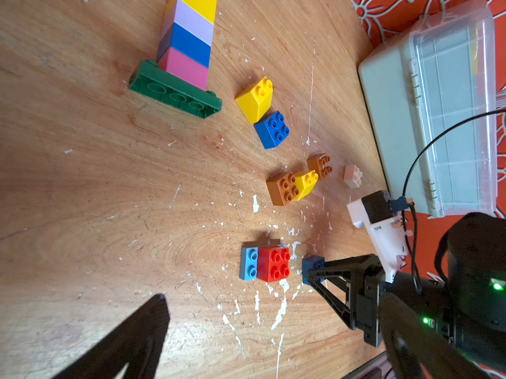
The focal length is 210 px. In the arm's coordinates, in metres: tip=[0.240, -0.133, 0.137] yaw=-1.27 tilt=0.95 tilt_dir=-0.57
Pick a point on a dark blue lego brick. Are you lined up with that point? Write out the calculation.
Dark blue lego brick: pixel (273, 130)
Where the gripper would land if lowered straight down: (165, 257)
Gap right in the picture: about 0.109 m
Gap up in the picture: about 0.121 m
Picture right, in the arm's axes = (cos(yaw), sin(yaw)) = (cos(-1.27), sin(-1.27)) = (0.296, -0.955)
Picture up, in the arm's axes = (-sin(yaw), cos(yaw)) = (0.955, 0.296)
Move = gap right * picture right + gap up * picture up = 0.109 * (0.296, -0.955) + 0.121 * (0.955, 0.296) = (0.148, -0.068) m
New position = tip + move = (0.240, -0.133) + (0.148, -0.068) = (0.388, -0.201) m
Distance to move = sqrt(0.148^2 + (-0.068)^2) = 0.163 m
Lined up (within 0.02 m)? 0.163 >= 0.02, so no
